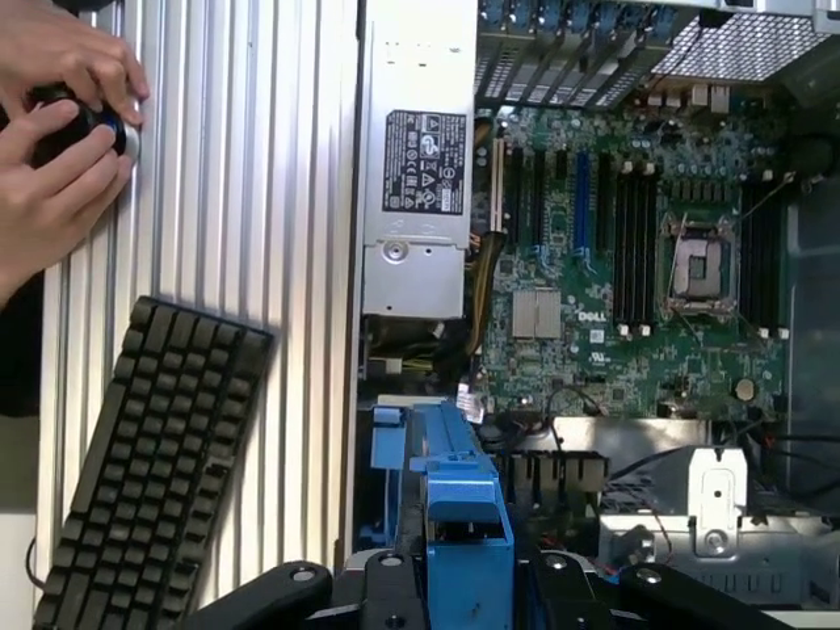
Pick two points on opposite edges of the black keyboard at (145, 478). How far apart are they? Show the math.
Physical span ≈ 11.8 cm
Edge pixels: (86, 460), (220, 502)
Span in pixels = √((220 - 86)² + (502 - 460)²) = 140 px
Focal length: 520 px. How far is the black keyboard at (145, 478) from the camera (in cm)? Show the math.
Distance = focal length · physical span / span in pixels = 520 · 11.8 / 140 = 43.8 cm
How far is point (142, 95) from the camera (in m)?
0.47
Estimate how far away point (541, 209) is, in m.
0.47
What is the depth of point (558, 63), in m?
0.40
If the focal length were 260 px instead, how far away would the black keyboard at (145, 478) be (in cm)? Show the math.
Distance = focal length · physical span / span in pixels = 260 · 11.8 / 140 = 21.9 cm
